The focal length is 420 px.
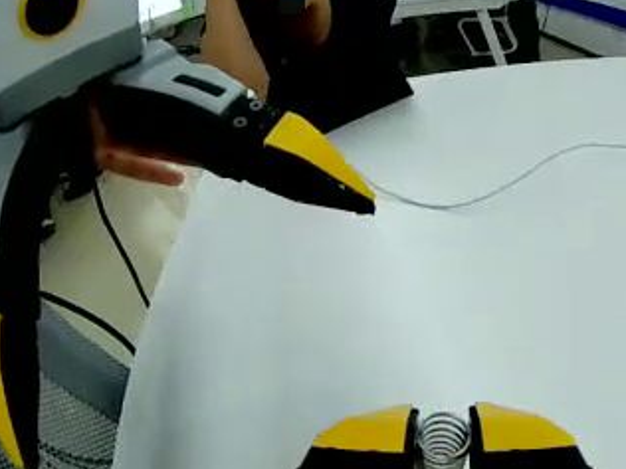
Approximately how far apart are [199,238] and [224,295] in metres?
0.10

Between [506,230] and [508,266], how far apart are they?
42mm

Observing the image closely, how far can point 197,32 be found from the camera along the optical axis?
4.20 meters

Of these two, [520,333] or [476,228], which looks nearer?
[520,333]

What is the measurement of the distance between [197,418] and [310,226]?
7.85 inches

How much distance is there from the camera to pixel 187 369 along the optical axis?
28.3 cm

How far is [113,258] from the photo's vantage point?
2059 mm

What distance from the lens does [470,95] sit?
55.5cm

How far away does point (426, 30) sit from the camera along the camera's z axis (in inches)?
90.41

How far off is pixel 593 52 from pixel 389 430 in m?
3.90

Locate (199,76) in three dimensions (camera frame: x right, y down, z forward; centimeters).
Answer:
(-5.3, -6.6, 17.0)

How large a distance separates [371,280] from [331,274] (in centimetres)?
3.3

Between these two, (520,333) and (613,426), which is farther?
(520,333)

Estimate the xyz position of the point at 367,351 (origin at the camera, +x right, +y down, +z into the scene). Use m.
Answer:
(0.032, 0.074, 0.256)

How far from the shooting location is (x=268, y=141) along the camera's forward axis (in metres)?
0.15

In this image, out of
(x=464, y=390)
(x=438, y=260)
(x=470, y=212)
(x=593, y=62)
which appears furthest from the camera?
(x=593, y=62)

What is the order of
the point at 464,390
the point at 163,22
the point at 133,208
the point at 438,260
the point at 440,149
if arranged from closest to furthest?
1. the point at 464,390
2. the point at 438,260
3. the point at 440,149
4. the point at 133,208
5. the point at 163,22

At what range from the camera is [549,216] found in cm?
30.5

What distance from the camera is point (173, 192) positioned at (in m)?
2.48

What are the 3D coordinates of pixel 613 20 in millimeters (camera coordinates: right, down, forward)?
(2237, -1726, 2337)

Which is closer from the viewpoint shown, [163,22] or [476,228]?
[476,228]

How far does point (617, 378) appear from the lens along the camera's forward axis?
0.588ft

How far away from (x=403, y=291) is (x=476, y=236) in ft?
0.26
